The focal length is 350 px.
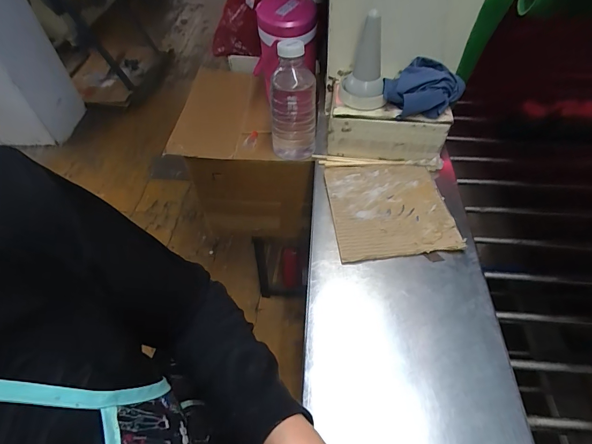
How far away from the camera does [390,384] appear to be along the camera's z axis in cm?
39.6

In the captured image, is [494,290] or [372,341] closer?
[372,341]

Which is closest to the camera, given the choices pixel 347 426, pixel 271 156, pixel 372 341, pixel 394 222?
pixel 347 426

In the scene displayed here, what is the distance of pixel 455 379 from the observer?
1.293 ft

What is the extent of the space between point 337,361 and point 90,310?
0.969 ft

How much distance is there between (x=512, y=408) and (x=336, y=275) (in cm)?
24.2

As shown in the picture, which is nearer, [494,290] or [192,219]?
[494,290]

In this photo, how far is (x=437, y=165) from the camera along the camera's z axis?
23.57 inches

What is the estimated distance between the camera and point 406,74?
580 millimetres

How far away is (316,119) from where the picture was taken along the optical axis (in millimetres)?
722

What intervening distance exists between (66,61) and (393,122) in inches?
93.79

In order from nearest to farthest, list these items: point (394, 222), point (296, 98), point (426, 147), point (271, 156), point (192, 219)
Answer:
point (394, 222), point (426, 147), point (296, 98), point (271, 156), point (192, 219)

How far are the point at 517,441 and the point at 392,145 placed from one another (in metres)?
0.424

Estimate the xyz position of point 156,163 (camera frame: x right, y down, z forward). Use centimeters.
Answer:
(-71.6, -30.3, 183.7)

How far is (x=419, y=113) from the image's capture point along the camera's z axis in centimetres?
54.3

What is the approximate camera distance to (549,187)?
0.625 meters

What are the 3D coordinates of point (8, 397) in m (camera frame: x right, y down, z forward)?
(-0.120, 0.073, 0.154)

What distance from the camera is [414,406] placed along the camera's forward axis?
379 mm

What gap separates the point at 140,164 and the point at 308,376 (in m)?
1.750

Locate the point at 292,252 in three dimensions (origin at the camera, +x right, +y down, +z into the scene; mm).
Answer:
(-9, 93, 1094)

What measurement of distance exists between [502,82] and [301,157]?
44.0 cm

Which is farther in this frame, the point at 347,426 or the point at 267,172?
the point at 267,172

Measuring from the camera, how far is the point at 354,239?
509mm
